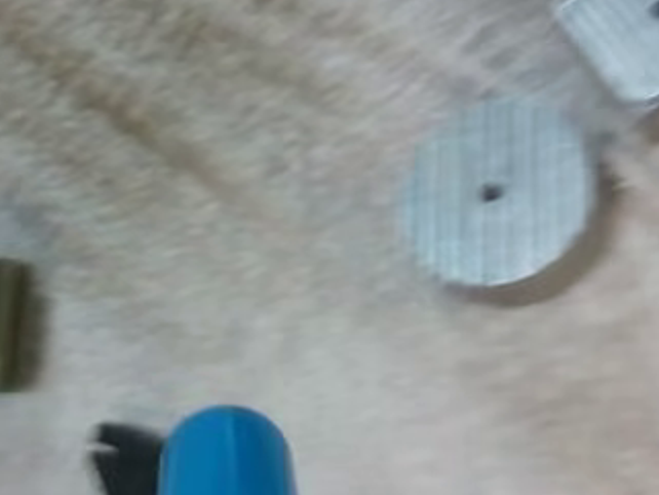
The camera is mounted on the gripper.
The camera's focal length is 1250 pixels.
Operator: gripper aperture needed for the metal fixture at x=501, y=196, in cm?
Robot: 4.8 cm wide.
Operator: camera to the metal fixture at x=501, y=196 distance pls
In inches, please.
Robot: Approximately 12.5 in.
